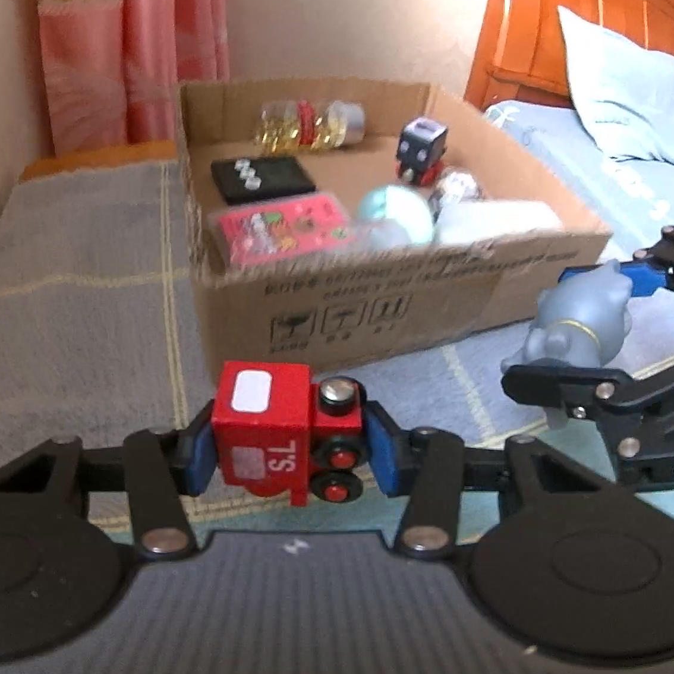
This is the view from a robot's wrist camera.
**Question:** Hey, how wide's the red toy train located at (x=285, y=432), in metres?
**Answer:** about 0.044 m

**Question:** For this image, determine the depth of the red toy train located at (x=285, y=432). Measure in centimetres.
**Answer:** about 11.9 cm

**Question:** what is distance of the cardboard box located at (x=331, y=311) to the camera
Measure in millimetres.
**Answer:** about 195 mm

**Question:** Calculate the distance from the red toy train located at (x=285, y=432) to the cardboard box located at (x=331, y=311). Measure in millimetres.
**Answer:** about 84 mm

